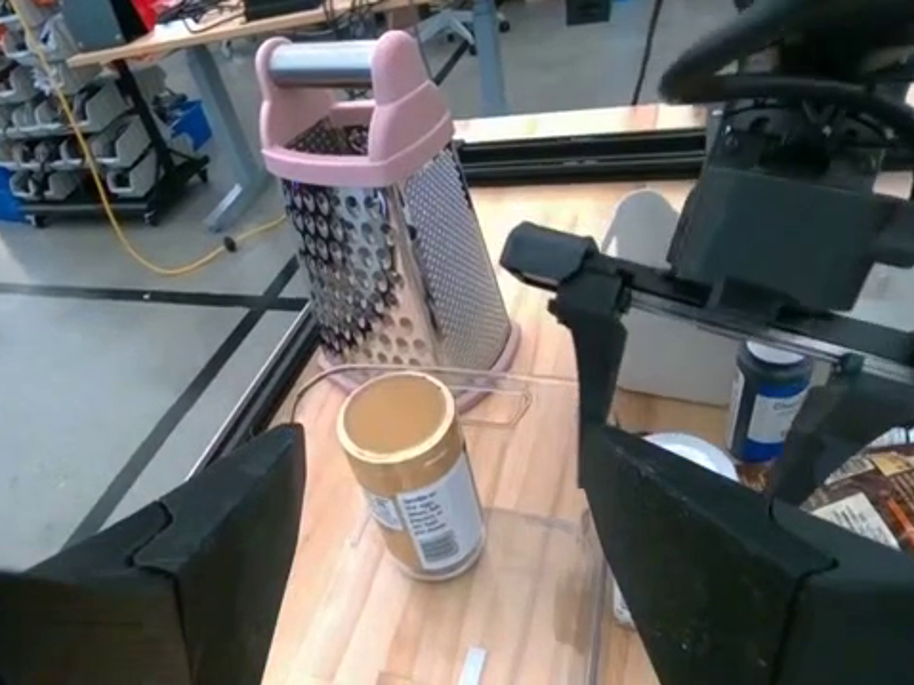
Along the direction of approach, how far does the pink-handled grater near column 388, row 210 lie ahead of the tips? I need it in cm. Around 26.6 centimeters forward.
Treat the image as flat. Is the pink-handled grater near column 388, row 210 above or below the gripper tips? In the image, the pink-handled grater near column 388, row 210 is above the gripper tips.
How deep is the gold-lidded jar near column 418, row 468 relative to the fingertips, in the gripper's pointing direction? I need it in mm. 148 millimeters along the approach axis.
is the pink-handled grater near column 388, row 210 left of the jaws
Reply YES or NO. YES.
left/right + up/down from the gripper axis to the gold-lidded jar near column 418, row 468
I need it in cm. Move the gripper 0.1 centimeters right and 9.1 centimeters down.
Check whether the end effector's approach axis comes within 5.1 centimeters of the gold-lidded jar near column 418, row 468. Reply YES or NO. NO.
